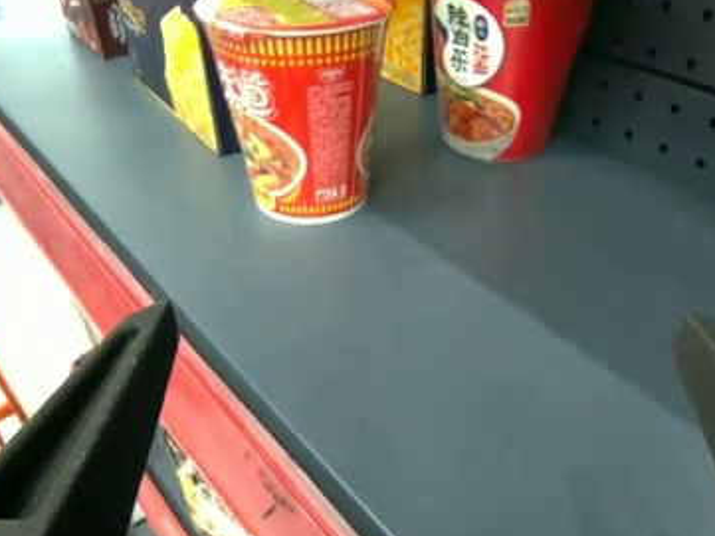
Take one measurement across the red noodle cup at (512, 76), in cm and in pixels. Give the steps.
True size ≈ 8.0 cm
Endpoints: (438, 76), (567, 76)
Size in the image = 567 − 438 = 129 px
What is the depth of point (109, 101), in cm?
47.7
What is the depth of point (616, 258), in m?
0.34
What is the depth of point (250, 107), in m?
0.33
